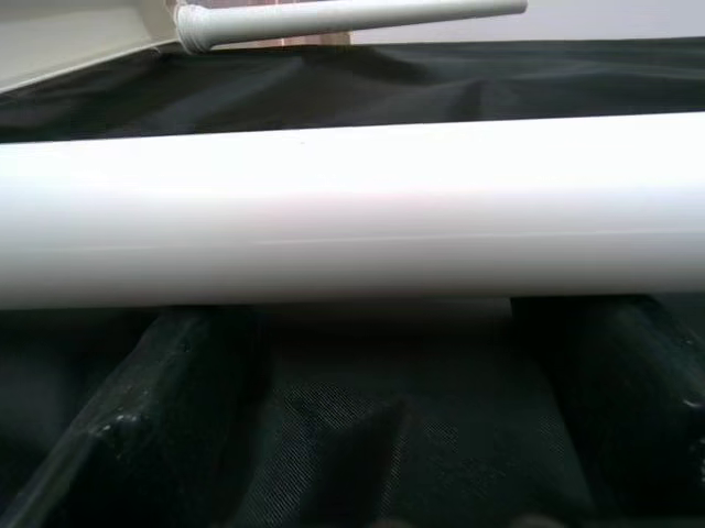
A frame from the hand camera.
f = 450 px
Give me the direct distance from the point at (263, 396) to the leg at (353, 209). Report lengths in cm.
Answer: Roughly 4.9 centimetres.
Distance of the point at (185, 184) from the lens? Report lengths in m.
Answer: Roughly 0.066 metres.
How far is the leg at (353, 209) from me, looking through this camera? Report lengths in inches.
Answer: Roughly 2.5 inches.
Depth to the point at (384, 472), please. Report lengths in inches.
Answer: Roughly 3.1 inches.
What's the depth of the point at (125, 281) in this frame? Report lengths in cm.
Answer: Roughly 6.9 centimetres.
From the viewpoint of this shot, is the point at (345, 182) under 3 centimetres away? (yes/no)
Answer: No.
